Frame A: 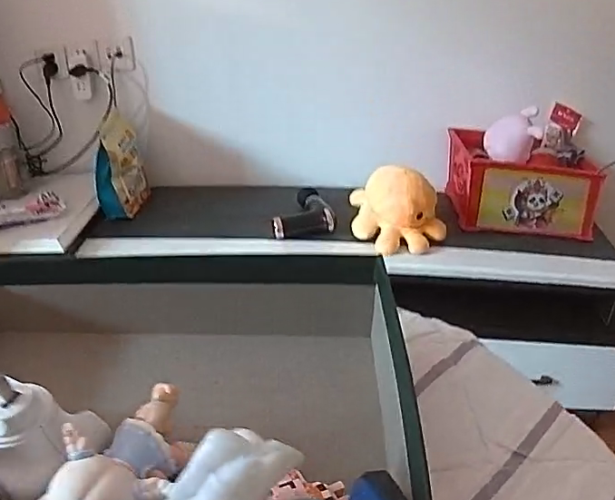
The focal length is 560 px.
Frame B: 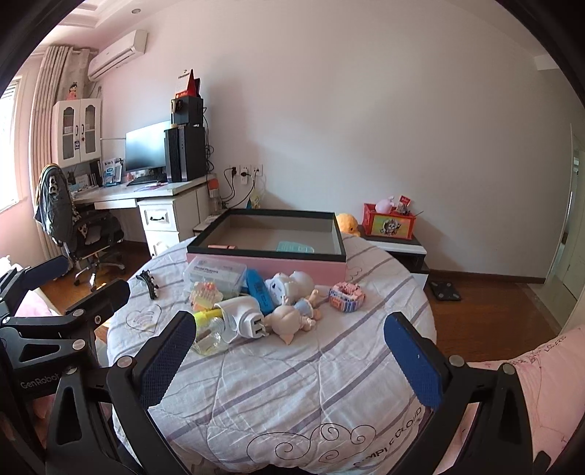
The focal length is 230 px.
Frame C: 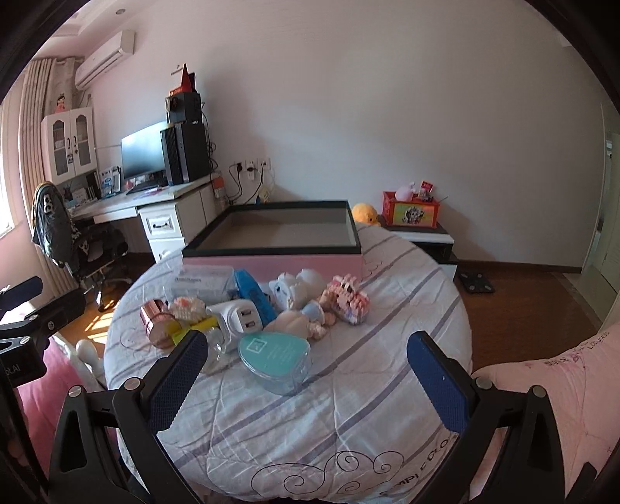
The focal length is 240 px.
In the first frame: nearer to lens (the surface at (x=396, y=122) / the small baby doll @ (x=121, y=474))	the small baby doll @ (x=121, y=474)
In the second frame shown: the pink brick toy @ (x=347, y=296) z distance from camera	314mm
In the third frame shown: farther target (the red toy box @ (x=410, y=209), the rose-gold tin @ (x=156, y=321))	the red toy box
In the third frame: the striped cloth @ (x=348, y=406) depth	182mm
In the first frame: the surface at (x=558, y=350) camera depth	1063mm
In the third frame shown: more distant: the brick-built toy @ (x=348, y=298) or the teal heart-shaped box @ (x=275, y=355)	the brick-built toy
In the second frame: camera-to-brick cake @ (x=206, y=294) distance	285mm
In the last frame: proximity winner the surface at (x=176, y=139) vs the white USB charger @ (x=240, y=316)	the white USB charger @ (x=240, y=316)
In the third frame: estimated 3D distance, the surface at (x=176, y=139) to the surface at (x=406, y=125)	1384mm
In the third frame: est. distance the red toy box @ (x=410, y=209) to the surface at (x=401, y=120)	579mm
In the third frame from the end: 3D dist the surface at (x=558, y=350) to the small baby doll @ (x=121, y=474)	1059mm
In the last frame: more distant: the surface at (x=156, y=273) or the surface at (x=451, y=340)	the surface at (x=156, y=273)
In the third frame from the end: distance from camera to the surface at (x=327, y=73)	1245mm
